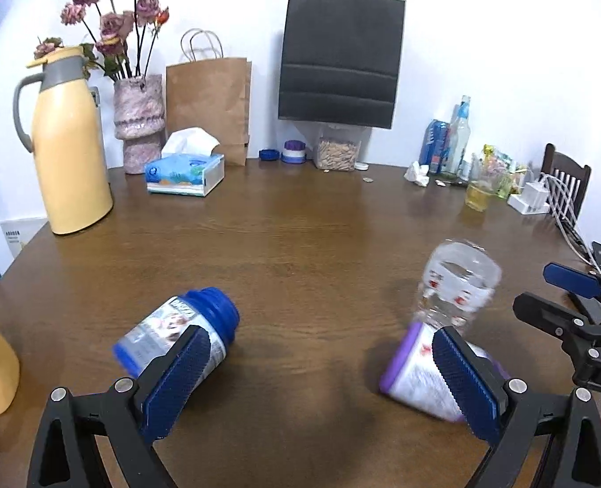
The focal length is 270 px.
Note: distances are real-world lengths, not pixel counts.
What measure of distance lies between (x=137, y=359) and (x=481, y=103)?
3.230 ft

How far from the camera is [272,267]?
32.7cm

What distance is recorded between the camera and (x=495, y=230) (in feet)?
1.55

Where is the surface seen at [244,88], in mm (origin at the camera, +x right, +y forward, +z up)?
(-135, 554, 360)

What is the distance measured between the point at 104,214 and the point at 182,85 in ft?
1.16

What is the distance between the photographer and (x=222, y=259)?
0.33m

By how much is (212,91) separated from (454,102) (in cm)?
67.5

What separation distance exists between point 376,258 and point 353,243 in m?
0.04

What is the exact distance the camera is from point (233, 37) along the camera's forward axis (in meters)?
0.51

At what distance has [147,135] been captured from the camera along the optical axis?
21.07 inches

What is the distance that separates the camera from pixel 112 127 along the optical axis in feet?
1.83

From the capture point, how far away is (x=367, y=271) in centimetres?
33.2

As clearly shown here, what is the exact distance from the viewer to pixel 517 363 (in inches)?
8.21

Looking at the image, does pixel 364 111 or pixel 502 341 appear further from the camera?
pixel 364 111

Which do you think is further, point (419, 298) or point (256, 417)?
point (419, 298)

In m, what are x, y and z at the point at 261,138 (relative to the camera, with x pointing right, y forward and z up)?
(-0.107, 0.678, 0.278)
